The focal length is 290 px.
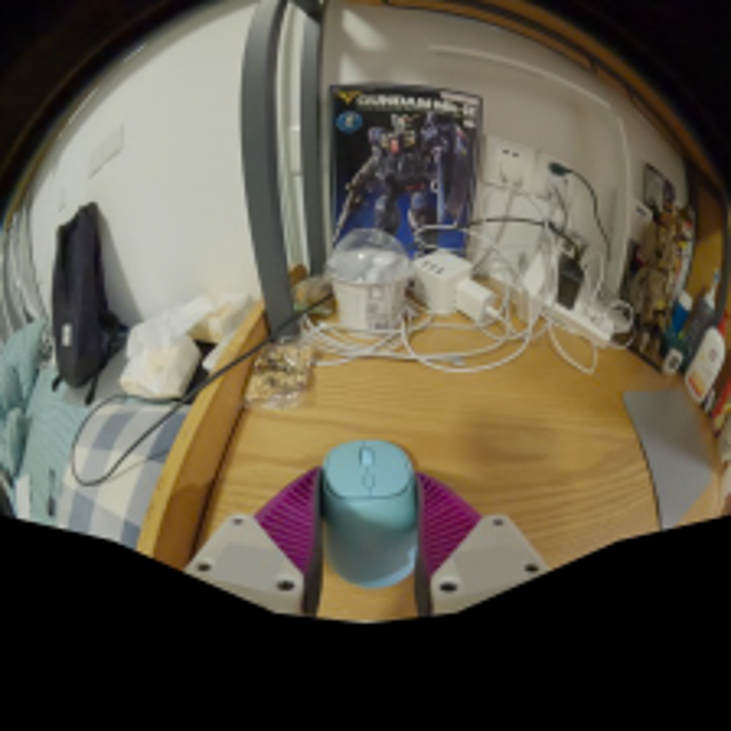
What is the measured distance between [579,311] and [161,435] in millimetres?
560

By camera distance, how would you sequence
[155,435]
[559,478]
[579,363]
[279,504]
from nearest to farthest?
1. [279,504]
2. [559,478]
3. [155,435]
4. [579,363]

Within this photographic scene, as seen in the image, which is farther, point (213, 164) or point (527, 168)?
point (213, 164)

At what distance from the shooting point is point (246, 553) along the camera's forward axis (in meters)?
0.077

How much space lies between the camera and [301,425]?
24.1 centimetres

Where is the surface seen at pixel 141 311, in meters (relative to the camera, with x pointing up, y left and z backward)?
(0.145, 0.612, -0.587)

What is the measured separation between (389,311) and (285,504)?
228 millimetres

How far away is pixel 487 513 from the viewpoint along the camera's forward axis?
17.7cm

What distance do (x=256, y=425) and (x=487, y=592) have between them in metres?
0.229

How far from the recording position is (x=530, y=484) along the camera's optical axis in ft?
0.623

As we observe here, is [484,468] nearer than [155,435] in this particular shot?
Yes

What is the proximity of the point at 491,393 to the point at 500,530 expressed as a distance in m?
0.193

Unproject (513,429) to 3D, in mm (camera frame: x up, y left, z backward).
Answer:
(-59, -135, -232)

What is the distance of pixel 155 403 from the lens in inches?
14.37

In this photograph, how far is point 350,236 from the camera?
28.0cm

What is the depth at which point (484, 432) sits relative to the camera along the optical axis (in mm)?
231

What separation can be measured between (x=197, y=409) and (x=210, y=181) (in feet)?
1.408

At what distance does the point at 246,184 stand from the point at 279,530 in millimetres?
258

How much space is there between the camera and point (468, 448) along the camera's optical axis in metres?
0.220

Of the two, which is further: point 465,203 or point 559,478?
point 465,203

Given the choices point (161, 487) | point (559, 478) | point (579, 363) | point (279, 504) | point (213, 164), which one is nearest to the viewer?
point (279, 504)

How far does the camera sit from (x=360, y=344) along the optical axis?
1.009ft

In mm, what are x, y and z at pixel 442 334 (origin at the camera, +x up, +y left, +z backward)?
(36, -90, -330)
